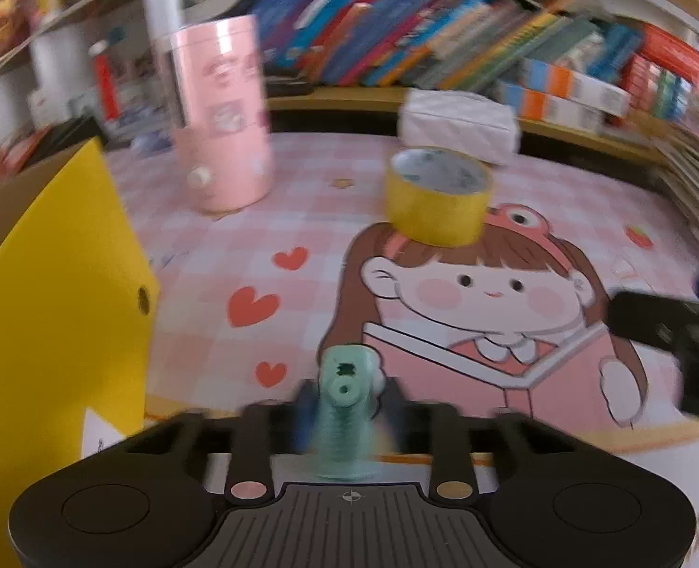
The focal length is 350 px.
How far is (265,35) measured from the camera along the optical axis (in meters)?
0.401

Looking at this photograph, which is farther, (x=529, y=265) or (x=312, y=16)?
(x=312, y=16)

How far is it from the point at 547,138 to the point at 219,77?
39.1 cm

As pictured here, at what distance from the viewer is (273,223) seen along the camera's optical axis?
0.271 meters

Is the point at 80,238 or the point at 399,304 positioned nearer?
the point at 80,238

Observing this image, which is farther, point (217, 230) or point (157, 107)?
point (157, 107)

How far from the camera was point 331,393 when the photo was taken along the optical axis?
0.119 metres

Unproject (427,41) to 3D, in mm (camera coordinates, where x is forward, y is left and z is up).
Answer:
(378, -101, 325)

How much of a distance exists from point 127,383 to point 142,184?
0.959ft

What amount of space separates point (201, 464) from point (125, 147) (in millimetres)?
596

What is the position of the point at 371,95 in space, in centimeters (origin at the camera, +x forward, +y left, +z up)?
(41.3, -2.7, 24.7)

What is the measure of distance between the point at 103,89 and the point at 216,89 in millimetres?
367

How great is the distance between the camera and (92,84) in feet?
1.794

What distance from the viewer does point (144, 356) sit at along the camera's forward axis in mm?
174

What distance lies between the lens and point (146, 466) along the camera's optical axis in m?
0.060

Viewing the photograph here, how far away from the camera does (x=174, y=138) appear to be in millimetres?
244

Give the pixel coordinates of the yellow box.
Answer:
(60,317)

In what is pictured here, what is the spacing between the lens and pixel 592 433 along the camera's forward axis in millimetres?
139
